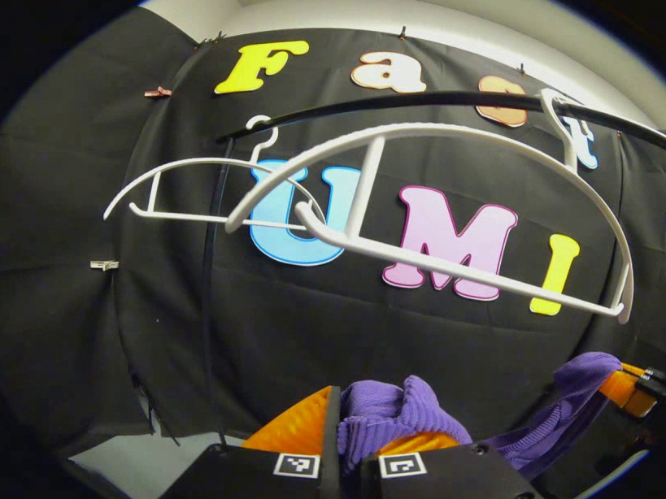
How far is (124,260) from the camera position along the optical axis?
0.690m

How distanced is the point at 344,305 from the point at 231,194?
481 mm

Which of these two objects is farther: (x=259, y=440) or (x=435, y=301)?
(x=435, y=301)

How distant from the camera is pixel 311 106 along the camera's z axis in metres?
0.642

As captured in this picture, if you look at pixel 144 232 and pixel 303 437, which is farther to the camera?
pixel 144 232

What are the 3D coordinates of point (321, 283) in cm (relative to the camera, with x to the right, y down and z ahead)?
(-3.1, 10.1, 68.1)

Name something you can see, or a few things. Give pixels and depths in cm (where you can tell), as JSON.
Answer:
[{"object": "purple knitted garment", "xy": [388, 413], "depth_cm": 8.8}, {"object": "black rail", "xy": [446, 99], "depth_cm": 17.9}, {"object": "bare white hanger", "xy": [446, 213]}, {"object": "black upright pole", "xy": [208, 271], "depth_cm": 46.0}]

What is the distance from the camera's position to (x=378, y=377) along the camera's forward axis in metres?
0.687

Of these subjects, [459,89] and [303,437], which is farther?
[459,89]

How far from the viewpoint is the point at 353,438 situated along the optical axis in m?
0.069

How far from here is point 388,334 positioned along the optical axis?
671mm

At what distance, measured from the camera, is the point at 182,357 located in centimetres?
73.5

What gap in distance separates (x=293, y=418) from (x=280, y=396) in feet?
2.741

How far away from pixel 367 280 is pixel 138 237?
29.59 inches

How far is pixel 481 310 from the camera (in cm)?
62.6

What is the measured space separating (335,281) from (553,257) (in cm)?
66.6

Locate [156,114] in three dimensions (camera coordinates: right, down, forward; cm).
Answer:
(-65.7, -57.6, 67.0)

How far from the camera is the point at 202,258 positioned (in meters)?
0.712
